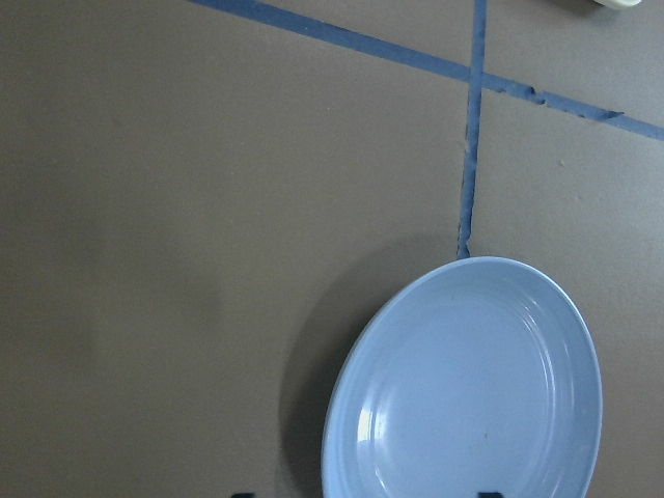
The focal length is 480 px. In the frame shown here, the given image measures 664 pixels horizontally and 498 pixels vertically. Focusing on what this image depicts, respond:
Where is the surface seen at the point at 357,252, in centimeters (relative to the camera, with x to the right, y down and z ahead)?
(1.4, 0.0, 26.4)

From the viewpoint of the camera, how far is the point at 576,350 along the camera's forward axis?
0.315m

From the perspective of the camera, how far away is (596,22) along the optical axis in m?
0.344

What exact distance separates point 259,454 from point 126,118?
172 millimetres

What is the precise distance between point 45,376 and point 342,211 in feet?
0.516

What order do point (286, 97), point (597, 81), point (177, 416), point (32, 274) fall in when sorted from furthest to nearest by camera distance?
point (597, 81) → point (286, 97) → point (177, 416) → point (32, 274)

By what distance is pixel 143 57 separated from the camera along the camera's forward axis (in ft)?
0.709

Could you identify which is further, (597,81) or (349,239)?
(597,81)

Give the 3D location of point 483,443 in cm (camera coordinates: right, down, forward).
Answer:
(9.3, 11.8, 29.7)

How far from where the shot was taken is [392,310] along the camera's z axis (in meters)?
0.244

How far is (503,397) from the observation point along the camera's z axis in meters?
0.305

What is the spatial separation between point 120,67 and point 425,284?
0.178 metres

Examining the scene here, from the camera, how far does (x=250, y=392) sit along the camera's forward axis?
0.239 metres

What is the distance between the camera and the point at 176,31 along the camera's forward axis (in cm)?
22.2

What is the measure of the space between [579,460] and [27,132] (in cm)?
36.1

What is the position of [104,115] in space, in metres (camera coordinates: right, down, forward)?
(-0.099, -0.059, 0.209)

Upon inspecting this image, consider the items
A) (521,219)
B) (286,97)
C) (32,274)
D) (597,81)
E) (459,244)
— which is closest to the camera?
(32,274)

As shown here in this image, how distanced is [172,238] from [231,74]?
84 millimetres

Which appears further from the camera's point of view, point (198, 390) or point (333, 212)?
point (333, 212)

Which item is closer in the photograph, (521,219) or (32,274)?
(32,274)

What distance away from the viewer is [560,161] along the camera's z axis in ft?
1.085

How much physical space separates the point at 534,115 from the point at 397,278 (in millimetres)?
150

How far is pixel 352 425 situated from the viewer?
0.248 m
